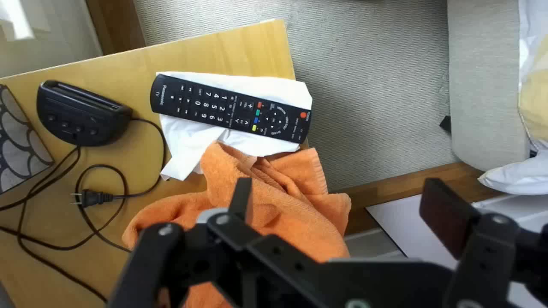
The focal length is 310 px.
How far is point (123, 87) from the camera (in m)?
0.411
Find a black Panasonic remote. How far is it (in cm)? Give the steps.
Location: (185, 99)
Edges: (151, 91), (308, 128)
Size in the image = sqrt((308 - 151)**2 + (128 - 91)**2) = 161 px
Real size ~ 21.0 cm
Depth = focal length * real size / size in the image = 310 * 21.0 / 161 = 40.4 cm
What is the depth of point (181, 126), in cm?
42.6
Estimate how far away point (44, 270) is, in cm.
45.4
